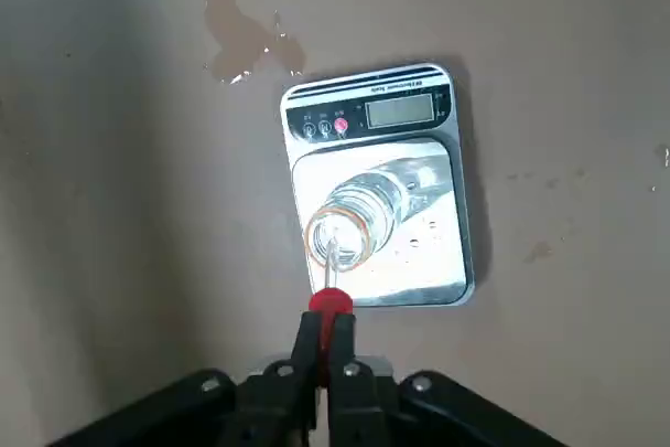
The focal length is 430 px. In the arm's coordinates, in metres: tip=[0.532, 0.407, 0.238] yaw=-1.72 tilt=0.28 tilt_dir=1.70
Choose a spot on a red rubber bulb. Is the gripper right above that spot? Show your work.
Red rubber bulb: pixel (332, 301)
Where the gripper would land: (411, 205)
Error right in the image ≈ -0.001 m
Error up in the image ≈ 0.009 m (measured in the arm's xy plane; from this camera angle, the point appears below the landing spot)
Image right, in the arm's axes = (cos(yaw), sin(yaw)) = (cos(-1.72), sin(-1.72)) = (-0.149, -0.989)
Image up, in the arm's axes = (-sin(yaw), cos(yaw)) = (0.989, -0.149)
Move = error right × image right + error up × image up = -0.001 × (-0.149, -0.989) + 0.009 × (0.989, -0.149) = (0.009, 0.000) m
Goal = tip + move = (0.532, 0.407) + (0.009, 0.000) = (0.541, 0.407) m
Length of the move = √(0.009² + 0.000²) = 0.009 m
Lined up (within 0.02 m)? 0.009 < 0.02, so yes
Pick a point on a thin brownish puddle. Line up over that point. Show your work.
Thin brownish puddle: pixel (244, 33)
Where the gripper would land: (411, 205)
Error right in the image ≈ -0.160 m
Error up in the image ≈ 0.145 m
Image right, in the arm's axes = (cos(yaw), sin(yaw)) = (cos(-1.72), sin(-1.72)) = (-0.149, -0.989)
Image up, in the arm's axes = (-sin(yaw), cos(yaw)) = (0.989, -0.149)
Move = error right × image right + error up × image up = -0.160 × (-0.149, -0.989) + 0.145 × (0.989, -0.149) = (0.167, 0.137) m
Goal = tip + move = (0.532, 0.407) + (0.167, 0.137) = (0.699, 0.544) m
Length of the move = √(0.167² + 0.137²) = 0.216 m
Lined up before moving (within 0.02 m)? 0.216 ≥ 0.02, so no
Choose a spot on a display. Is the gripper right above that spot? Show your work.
Display: pixel (399, 113)
Where the gripper would land: (411, 205)
Error right in the image ≈ -0.013 m
Error up in the image ≈ 0.074 m
Image right, in the arm's axes = (cos(yaw), sin(yaw)) = (cos(-1.72), sin(-1.72)) = (-0.149, -0.989)
Image up, in the arm's axes = (-sin(yaw), cos(yaw)) = (0.989, -0.149)
Move = error right × image right + error up × image up = -0.013 × (-0.149, -0.989) + 0.074 × (0.989, -0.149) = (0.075, 0.002) m
Goal = tip + move = (0.532, 0.407) + (0.075, 0.002) = (0.607, 0.409) m
Length of the move = √(0.075² + 0.002²) = 0.075 m
Lined up (within 0.02 m)? 0.075 ≥ 0.02, so no
